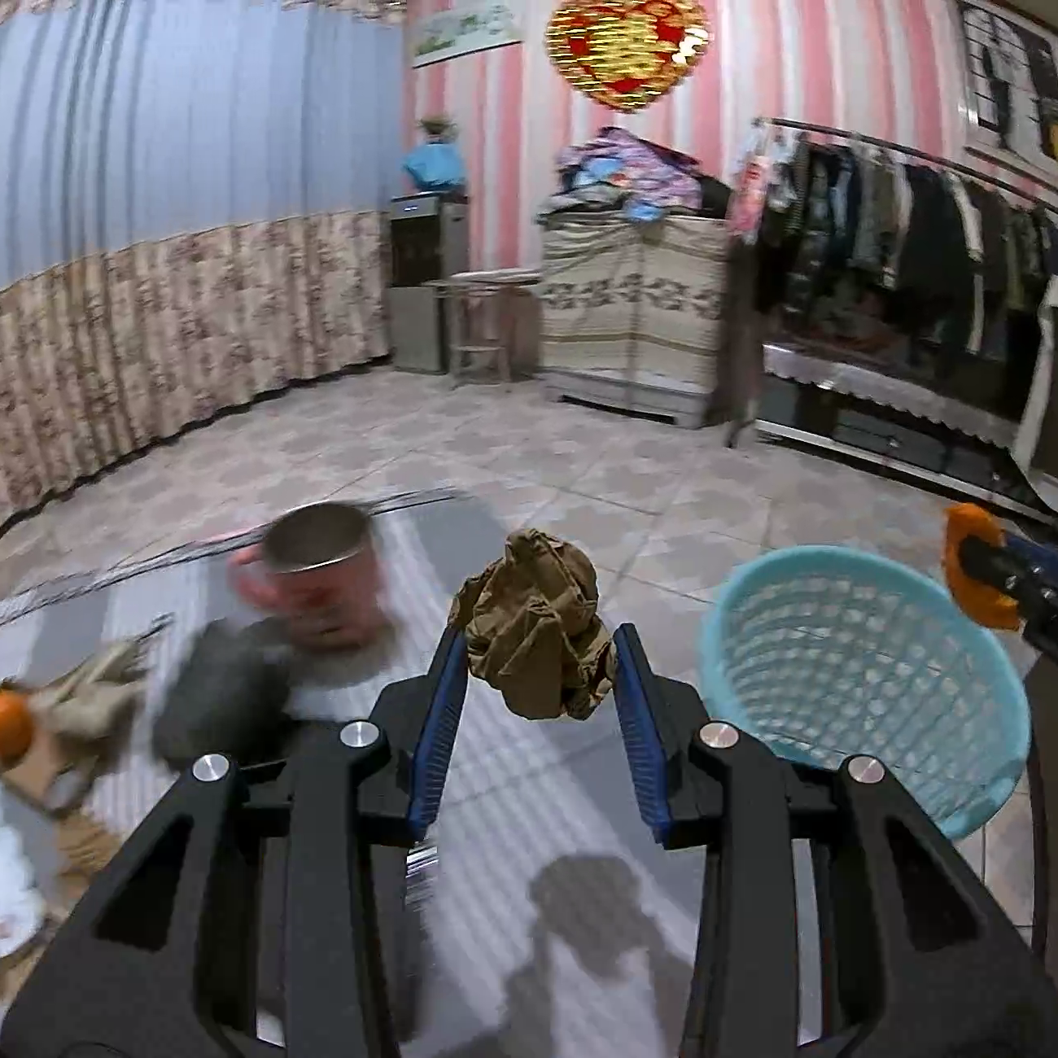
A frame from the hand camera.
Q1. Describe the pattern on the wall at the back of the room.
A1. Pink and white vertical stripes

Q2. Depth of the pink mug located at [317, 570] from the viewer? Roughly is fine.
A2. 242 mm.

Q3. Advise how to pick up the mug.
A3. Grip it by the handle or around its sides and keep it upright in case there is something inside.

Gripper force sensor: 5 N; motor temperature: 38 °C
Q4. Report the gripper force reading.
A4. 5 N

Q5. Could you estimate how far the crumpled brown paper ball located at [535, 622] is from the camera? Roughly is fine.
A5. 111 mm.

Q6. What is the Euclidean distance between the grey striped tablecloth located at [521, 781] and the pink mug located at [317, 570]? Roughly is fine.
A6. 146 mm.

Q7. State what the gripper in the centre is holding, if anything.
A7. It is holding a crumpled brown ball that looks like paper.

